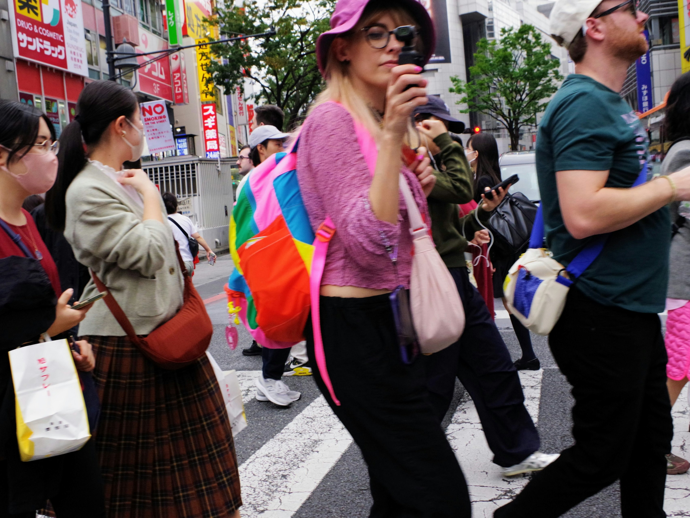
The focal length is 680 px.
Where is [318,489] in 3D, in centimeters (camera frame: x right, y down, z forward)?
(-13, 115, 340)

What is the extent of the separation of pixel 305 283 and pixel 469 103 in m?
47.2

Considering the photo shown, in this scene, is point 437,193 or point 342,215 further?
point 437,193

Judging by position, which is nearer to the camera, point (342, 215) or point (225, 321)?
point (342, 215)

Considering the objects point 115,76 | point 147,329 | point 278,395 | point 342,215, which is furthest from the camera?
point 115,76

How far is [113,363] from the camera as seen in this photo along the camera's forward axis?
2387mm

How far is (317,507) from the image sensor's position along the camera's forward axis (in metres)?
3.19

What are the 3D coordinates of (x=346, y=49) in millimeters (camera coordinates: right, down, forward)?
(4, -547, 1780)

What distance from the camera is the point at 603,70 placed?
2123 millimetres

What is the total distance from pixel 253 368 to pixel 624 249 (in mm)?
4475

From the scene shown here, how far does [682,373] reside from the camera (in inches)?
132

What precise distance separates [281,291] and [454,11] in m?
78.3

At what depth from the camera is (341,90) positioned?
1794mm

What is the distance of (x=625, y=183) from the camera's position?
78.9 inches

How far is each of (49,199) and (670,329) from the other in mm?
2973

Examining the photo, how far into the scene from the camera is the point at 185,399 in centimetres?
250

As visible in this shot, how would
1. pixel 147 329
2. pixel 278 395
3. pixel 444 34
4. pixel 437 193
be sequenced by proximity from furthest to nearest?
pixel 444 34
pixel 278 395
pixel 437 193
pixel 147 329

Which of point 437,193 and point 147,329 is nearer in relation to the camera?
point 147,329

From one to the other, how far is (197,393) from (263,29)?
2334cm

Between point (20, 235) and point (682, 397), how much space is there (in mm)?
4104

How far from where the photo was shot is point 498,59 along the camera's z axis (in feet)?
141

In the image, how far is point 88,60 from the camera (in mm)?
22388

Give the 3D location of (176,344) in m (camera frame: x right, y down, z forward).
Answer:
(-0.58, 0.30, 2.36)
